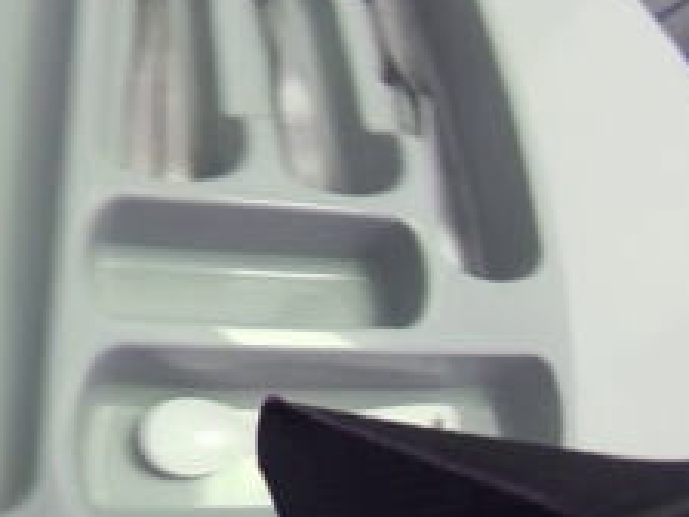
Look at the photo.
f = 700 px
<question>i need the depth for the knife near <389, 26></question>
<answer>That's 37.4 cm.</answer>
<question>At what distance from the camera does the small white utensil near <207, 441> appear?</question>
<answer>It's 23.8 cm away.</answer>
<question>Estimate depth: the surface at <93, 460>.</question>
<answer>Somewhere near 21.9 cm.</answer>
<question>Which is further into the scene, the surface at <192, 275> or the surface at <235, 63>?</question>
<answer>The surface at <235, 63> is farther.</answer>
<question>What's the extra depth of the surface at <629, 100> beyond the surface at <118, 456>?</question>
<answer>Just about 22.8 cm.</answer>
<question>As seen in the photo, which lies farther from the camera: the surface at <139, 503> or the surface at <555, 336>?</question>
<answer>The surface at <555, 336> is further away.</answer>
